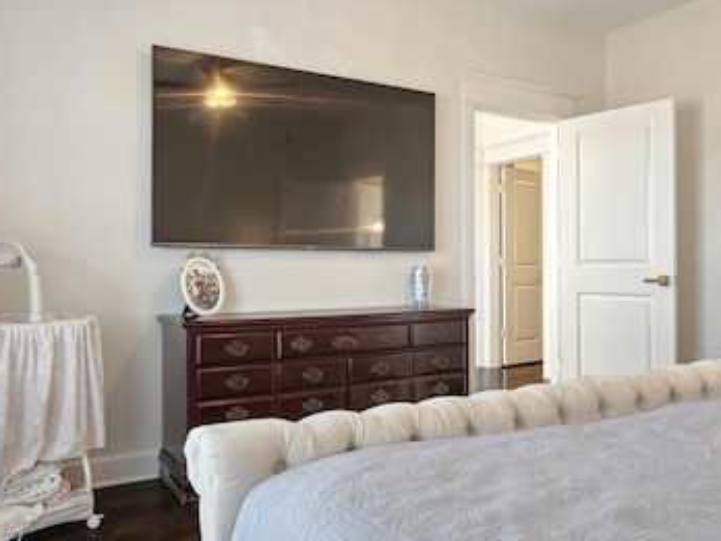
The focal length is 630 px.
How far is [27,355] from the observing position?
220 cm

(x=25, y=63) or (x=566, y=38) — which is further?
(x=566, y=38)

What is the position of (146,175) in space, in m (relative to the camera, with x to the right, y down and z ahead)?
(-1.02, -0.46, 3.05)

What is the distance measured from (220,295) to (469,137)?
6.28 feet

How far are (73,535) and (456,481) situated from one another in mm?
1959

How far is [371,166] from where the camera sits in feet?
12.0

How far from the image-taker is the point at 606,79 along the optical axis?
471 centimetres

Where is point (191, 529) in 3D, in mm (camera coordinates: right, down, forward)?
(-653, 1004, 2470)

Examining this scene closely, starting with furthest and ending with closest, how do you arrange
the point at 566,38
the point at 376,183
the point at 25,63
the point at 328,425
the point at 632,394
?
the point at 566,38, the point at 376,183, the point at 25,63, the point at 632,394, the point at 328,425

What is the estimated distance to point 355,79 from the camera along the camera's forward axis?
3596 millimetres

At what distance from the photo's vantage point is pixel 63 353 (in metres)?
2.27

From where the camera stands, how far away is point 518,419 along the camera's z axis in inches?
59.9

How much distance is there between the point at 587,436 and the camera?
1.33 metres

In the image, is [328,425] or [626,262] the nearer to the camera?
[328,425]

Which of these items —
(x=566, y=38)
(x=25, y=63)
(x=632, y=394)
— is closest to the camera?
(x=632, y=394)

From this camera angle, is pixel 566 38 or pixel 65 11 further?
pixel 566 38

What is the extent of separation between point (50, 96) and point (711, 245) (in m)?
3.88

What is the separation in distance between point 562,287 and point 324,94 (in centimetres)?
216

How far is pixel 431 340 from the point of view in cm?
330

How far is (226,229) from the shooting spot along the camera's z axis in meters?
3.19

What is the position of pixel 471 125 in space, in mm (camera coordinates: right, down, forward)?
(705, -920, 4010)

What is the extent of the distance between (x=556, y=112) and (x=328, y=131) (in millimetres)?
1862

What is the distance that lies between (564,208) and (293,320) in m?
2.40
